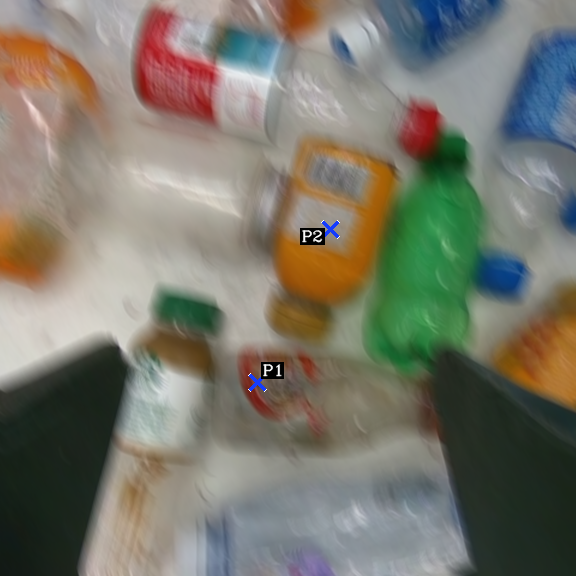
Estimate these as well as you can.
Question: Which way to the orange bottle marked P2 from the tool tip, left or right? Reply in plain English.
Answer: The orange bottle marked P2 is positioned to the gripper's right.

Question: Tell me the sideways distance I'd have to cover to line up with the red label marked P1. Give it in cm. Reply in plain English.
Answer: The lateral offset of the red label marked P1 from the gripper fingertips is 1.5 cm to the left.

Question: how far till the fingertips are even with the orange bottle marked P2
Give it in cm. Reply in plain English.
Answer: In the gripper's forward direction, the gap from the tips to the orange bottle marked P2 measures 13.4 cm.

